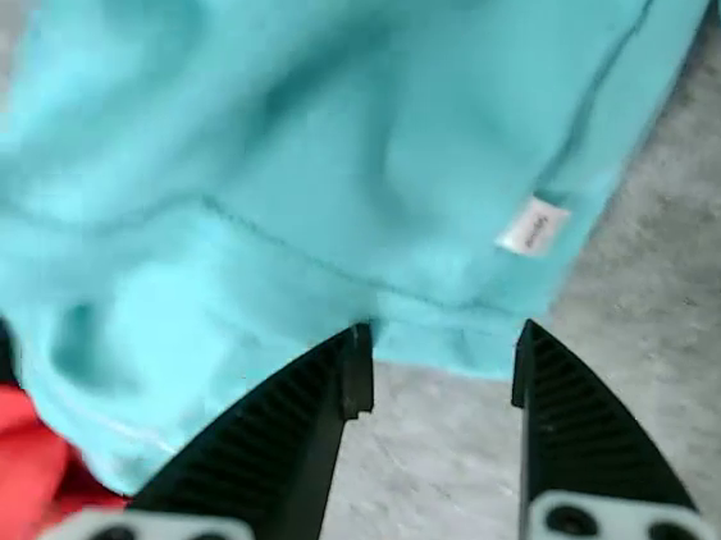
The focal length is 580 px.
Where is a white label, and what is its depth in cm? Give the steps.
Pixel: (534, 225)
Endpoints: (517, 253), (551, 203)
Size in the image = sqrt((551 - 517)**2 + (253 - 203)**2) = 60 px
Actual size ~ 1.4 cm
Distance = focal length * actual size / size in the image = 580 * 1.4 / 60 = 13.5 cm
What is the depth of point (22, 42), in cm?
15.6
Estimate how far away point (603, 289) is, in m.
0.17
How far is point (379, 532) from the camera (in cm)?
20.7
